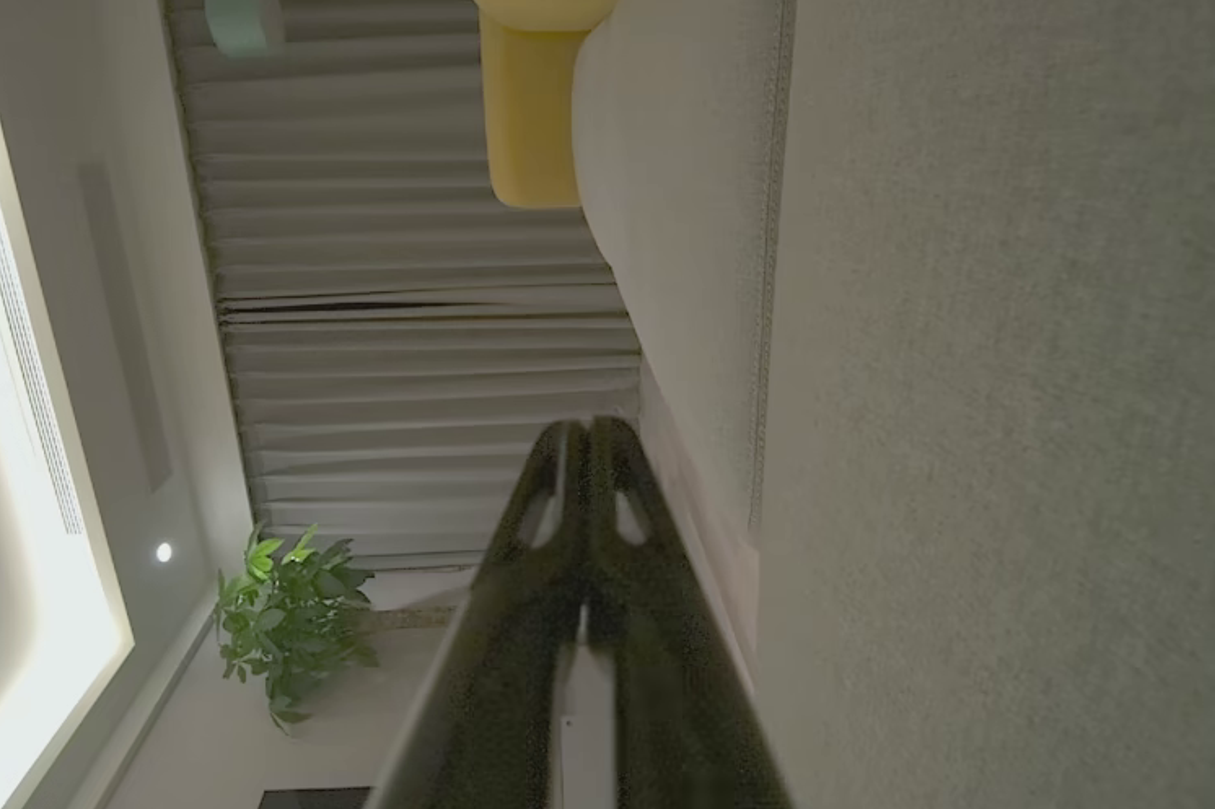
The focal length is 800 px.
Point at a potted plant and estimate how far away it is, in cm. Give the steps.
Location: (287, 616)
Opposite edges: (224, 668), (354, 568)
Span in the image = sqrt((354 - 224)^2 + (668 - 568)^2) = 164 px
Actual span ≈ 66.8 cm
Distance from the camera = focal length * actual span / span in the image = 800 * 66.8 / 164 = 325.9 cm
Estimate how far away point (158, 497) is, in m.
3.824
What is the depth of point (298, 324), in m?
3.913
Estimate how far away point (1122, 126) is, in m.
0.155
